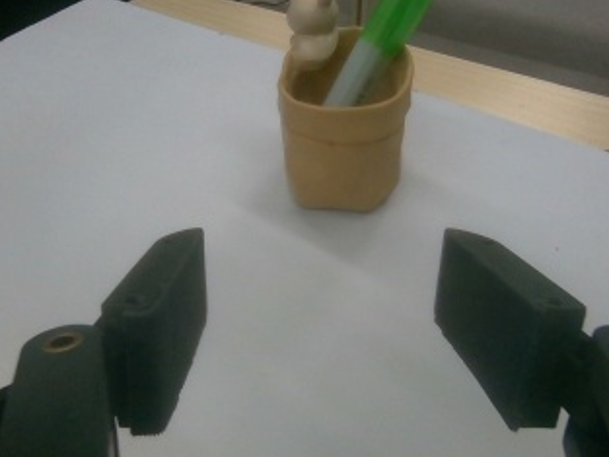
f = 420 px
> Which is farther out, the pale knobbed stick at (312, 30) or the spot at (143, 316)?
The pale knobbed stick at (312, 30)
> Which of the spot at (537, 72) and the green pen at (380, 45) is at the greater distance from the camera?
The spot at (537, 72)
> What depth would a depth sensor at the camera report for the small tan cup at (345, 142) (cm)?
20.4 cm
> Depth reading at the spot at (462, 84) (cm)?
37.0 cm
